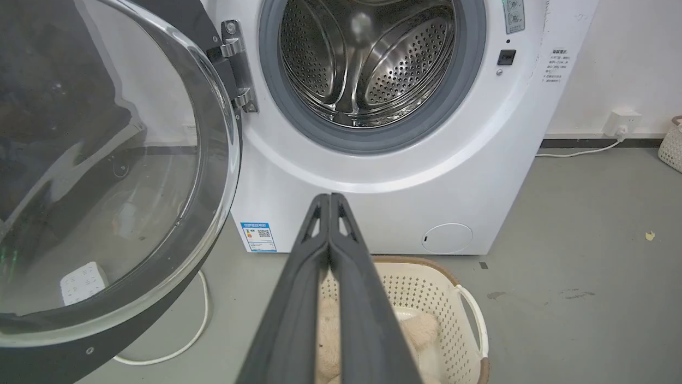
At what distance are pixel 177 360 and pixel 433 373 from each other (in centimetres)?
49.8

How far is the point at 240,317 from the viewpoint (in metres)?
0.591

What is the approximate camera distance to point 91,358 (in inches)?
11.07

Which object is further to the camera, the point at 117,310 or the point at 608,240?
the point at 608,240

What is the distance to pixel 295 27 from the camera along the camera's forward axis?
43.8 cm

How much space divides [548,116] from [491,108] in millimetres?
88

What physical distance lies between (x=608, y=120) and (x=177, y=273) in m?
1.413

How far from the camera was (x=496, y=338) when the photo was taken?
54.0 cm

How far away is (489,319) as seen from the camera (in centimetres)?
56.9

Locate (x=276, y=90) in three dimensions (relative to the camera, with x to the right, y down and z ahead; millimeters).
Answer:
(-107, -168, 437)

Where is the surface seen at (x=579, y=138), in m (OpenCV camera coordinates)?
(0.923, -0.207, 1.011)

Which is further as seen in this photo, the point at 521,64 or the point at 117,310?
the point at 521,64

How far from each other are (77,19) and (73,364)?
13.39 inches

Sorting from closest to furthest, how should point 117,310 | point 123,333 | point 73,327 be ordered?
1. point 73,327
2. point 117,310
3. point 123,333

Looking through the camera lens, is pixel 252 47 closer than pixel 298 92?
Yes

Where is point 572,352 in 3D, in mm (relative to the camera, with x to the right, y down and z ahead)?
(454, 314, 510)

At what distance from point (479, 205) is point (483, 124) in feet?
0.581

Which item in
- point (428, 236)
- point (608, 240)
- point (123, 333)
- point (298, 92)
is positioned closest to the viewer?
point (123, 333)

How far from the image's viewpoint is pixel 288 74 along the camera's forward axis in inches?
18.39

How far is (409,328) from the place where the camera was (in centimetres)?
47.9

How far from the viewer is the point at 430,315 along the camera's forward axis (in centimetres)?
52.2

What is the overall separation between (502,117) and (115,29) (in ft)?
1.664

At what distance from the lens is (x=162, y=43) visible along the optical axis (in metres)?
0.227
